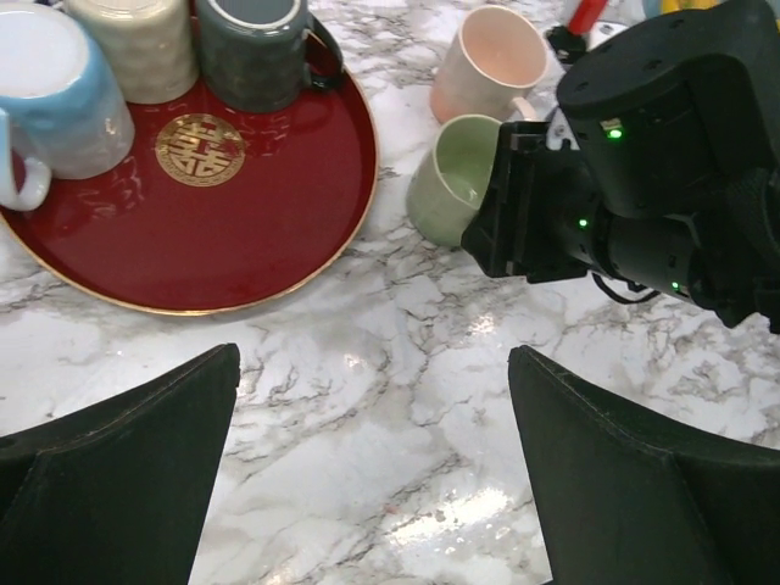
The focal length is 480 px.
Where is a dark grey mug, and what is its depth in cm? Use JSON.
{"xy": [256, 49], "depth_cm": 36.0}
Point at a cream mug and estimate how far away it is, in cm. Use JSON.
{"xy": [134, 43], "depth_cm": 34.4}
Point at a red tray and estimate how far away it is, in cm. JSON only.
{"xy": [244, 232], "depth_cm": 39.6}
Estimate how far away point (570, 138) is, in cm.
27.9
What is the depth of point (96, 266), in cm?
35.9
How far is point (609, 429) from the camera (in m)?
0.08
